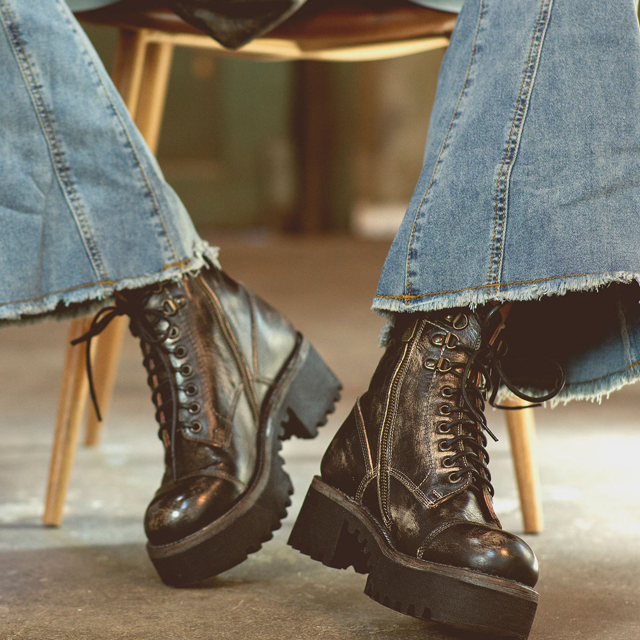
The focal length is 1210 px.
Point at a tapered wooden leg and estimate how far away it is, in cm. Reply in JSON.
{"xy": [148, 113], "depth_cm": 134.5}
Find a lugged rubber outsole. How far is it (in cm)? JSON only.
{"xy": [269, 478], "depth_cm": 102.9}
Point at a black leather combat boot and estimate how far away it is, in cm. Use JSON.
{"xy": [221, 418], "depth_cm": 103.9}
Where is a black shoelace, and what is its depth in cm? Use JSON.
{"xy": [149, 359], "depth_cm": 106.9}
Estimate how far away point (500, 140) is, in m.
0.952
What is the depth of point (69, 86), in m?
1.051
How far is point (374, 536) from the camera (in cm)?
93.9
